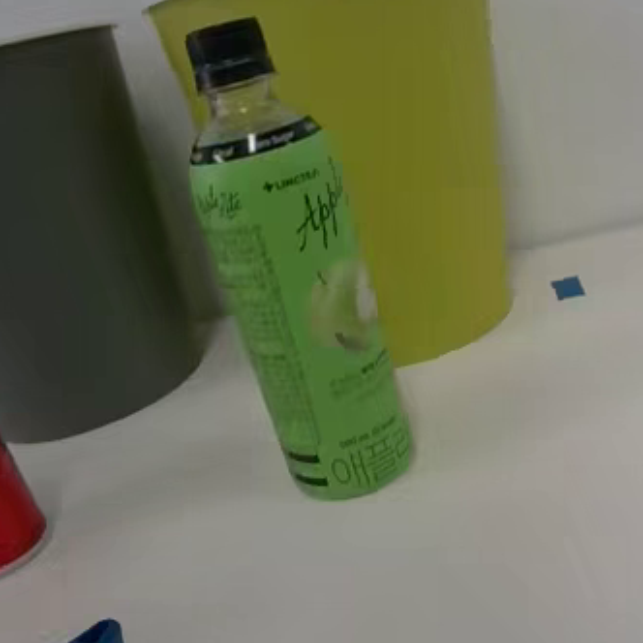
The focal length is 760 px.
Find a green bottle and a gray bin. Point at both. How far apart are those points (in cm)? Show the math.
Green bottle: pixel (274, 208), depth ≈ 29.3 cm
Gray bin: pixel (61, 281), depth ≈ 45.7 cm
Difference across the image ≈ 15.8 cm
Depth difference = 45.7 - 29.3 = 16.4 cm
Total distance = √(difference across the image² + depth difference²) = √(15.8² + 16.4²) = 22.8 cm
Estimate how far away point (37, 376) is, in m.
0.48
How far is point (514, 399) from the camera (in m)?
0.41
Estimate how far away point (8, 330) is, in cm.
45.9
